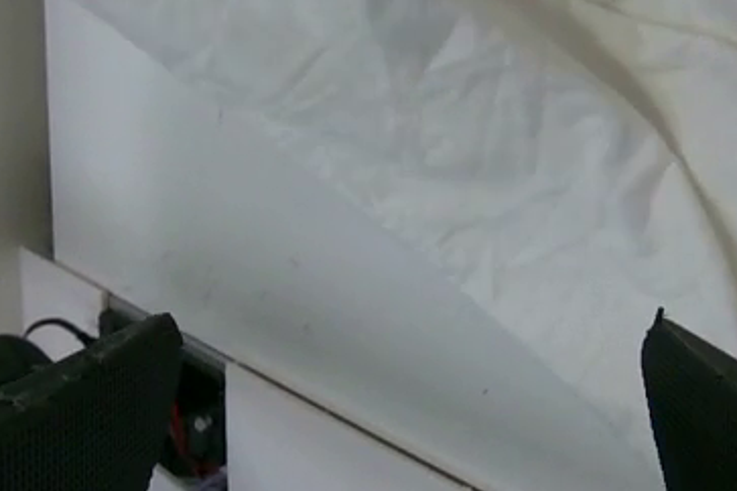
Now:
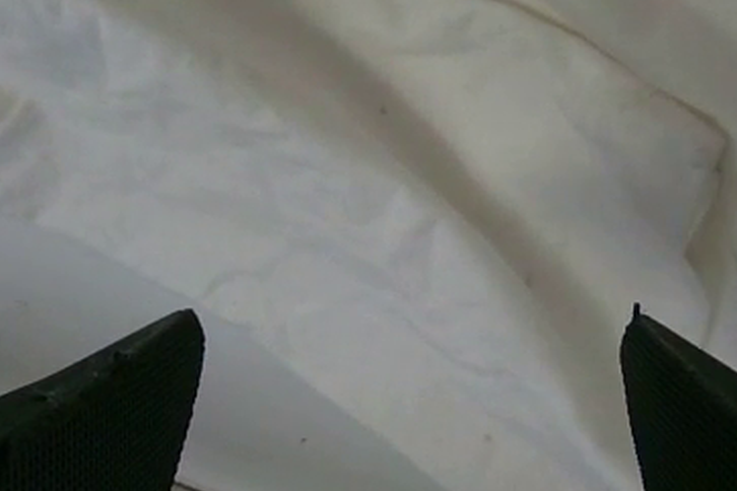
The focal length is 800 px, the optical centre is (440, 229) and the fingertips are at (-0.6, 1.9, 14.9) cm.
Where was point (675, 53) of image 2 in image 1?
out of view
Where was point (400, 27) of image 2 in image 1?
[641, 51]
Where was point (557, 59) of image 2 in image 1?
out of view
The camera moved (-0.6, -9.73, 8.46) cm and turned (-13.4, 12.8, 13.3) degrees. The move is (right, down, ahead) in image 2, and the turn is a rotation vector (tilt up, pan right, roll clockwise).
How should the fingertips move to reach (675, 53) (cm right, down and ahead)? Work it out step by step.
In image 1: out of view, so can't triangulate
Depth ~ 18.2 cm
Right of the camera = (x - centre x) * depth / focal length = (675 - 440) * 18.2 / 800 = 5.3 cm
Down from the camera = (y - centre y) * depth / focal length = (53 - 229) * 18.2 / 800 = -4.0 cm
Offset = (right, down, depth) - fingertips = (5.3, -4.0, 18.2) - (-0.6, 1.9, 14.9) = (5.9, -5.9, 3.3) cm
Between the fingers? no
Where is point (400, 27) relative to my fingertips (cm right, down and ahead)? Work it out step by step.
In image 1: (641, 51)
Lens distortion: small
Corrected for the turn = (641, 51) rotated by (13.4, -12.8, -13.3) degrees = (397, -176)
Disparity in y = -176 - 27 = -203 px
Pixels from centre = -176 - 229 = -405 px
Depth = (focal length * move down - pixels from centre * move ahead) / disparity = (800 * (-9.73) - (-405) * 8.46) / (-203) = (-7784 - (-3426.3)) / (-203) = -4357.7 / (-203) = 21.5 cm
Right of the camera = (x - centre x) * depth / focal length = (400 - 440) * 21.5 / 800 = -1.1 cm
Down from the camera = (y - centre y) * depth / focal length = (27 - 229) * 21.5 / 800 = -5.4 cm
Offset = (right, down, depth) - fingertips = (-1.1, -5.4, 21.5) - (-0.6, 1.9, 14.9) = (-0.5, -7.3, 6.6) cm
Between the fingers? no
